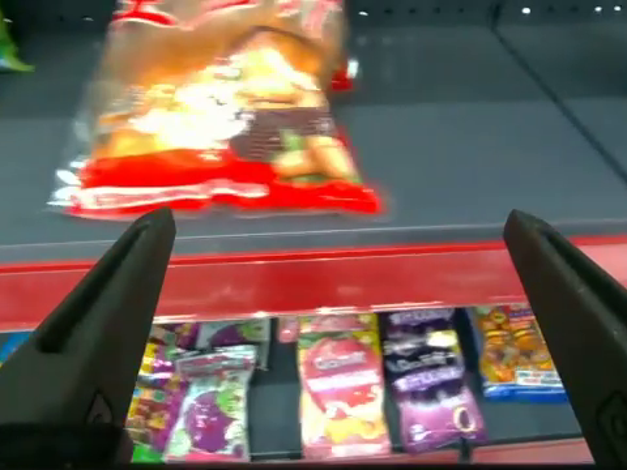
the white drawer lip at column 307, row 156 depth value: No white drawer lip visible.
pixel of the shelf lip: column 324, row 268
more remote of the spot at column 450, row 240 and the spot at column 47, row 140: The spot at column 47, row 140.
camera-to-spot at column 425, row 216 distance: 10 in.
